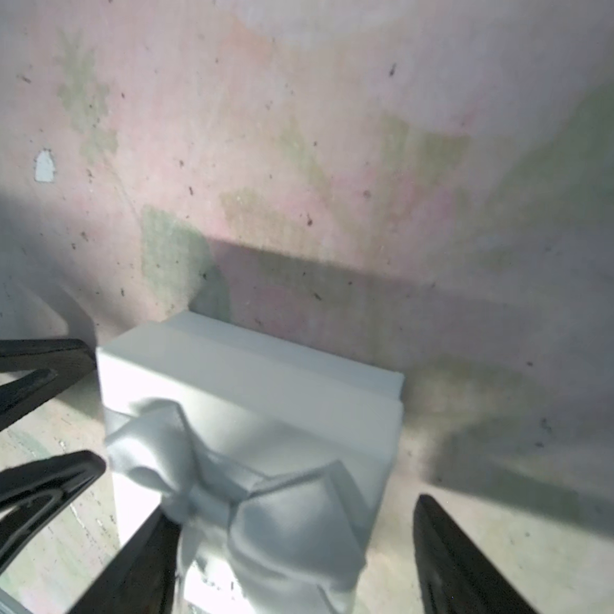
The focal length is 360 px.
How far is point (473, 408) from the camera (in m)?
0.094
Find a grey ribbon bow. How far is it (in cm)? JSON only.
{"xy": [296, 546], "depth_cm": 7.6}
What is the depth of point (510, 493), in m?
0.097
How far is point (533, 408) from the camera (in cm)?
8.8
